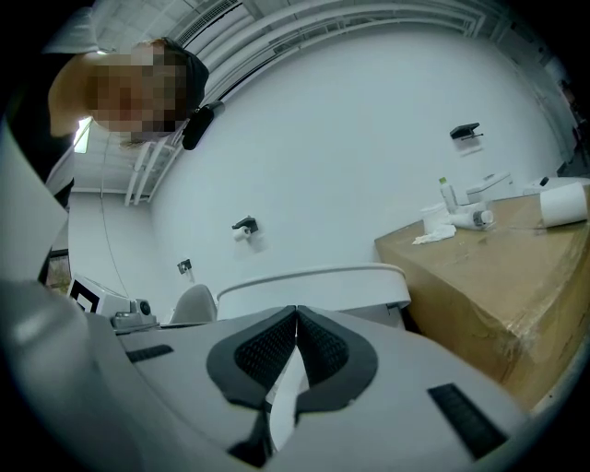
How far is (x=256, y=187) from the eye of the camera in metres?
1.003

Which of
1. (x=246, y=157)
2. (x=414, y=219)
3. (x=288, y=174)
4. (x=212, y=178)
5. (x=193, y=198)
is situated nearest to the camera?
(x=414, y=219)

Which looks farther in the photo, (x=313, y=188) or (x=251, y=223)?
(x=251, y=223)

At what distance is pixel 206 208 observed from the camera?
48.24 inches

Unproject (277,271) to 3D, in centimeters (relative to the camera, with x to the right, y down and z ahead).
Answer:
(-13.5, 25.6, 100.3)

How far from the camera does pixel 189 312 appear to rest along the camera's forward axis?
497 millimetres

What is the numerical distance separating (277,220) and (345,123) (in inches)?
32.25

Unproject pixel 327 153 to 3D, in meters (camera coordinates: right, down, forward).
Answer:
(0.202, -0.536, 0.800)

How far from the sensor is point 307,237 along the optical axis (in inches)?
35.46

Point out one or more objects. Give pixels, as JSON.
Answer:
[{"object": "lid", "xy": [313, 282]}]

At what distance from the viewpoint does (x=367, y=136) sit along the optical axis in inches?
27.61

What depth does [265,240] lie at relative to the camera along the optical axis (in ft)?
3.334

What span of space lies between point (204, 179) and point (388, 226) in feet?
5.441

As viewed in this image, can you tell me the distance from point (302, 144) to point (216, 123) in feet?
3.704

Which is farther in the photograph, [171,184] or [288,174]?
[171,184]

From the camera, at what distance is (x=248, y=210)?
1.048 m

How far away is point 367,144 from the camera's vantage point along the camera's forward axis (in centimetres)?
70.9

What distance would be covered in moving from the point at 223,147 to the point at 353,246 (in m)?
1.420
